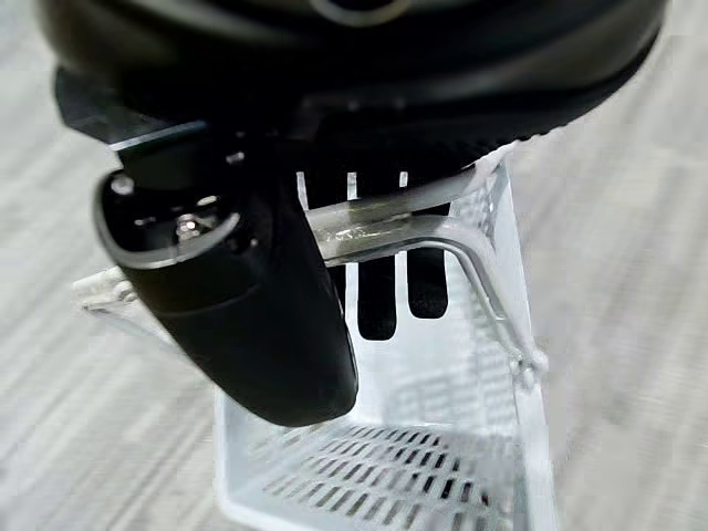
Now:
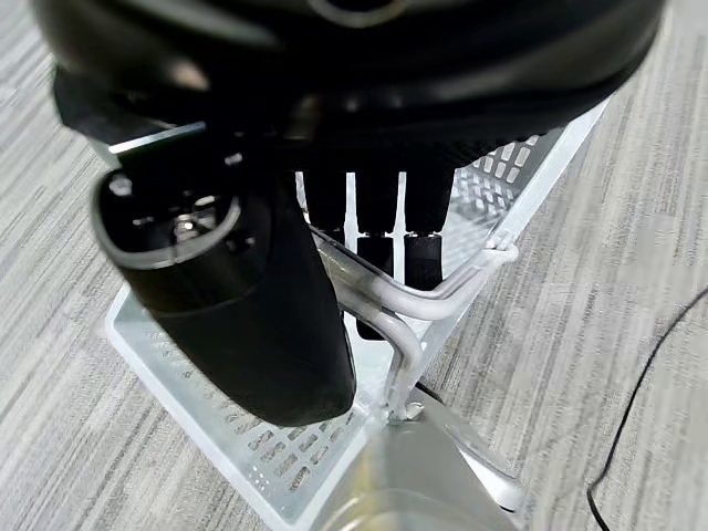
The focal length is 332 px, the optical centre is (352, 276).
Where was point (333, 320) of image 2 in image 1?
on the gripper
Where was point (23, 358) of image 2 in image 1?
[87, 361]
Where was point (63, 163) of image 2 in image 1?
hidden
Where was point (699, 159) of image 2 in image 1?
out of view
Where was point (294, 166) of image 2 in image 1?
on the gripper
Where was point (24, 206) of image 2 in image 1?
hidden
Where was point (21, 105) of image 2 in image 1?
hidden
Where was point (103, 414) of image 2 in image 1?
[146, 435]
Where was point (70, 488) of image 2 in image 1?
[102, 505]
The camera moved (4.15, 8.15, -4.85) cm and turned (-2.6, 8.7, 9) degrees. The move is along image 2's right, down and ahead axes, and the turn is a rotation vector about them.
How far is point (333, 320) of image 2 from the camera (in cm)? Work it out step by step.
Match in image 1: it moves with the camera, so can't triangulate
Depth ≈ 7.7 cm
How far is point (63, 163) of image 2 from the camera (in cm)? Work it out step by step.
Match in image 1: hidden, so can't triangulate
Depth ≈ 90.7 cm
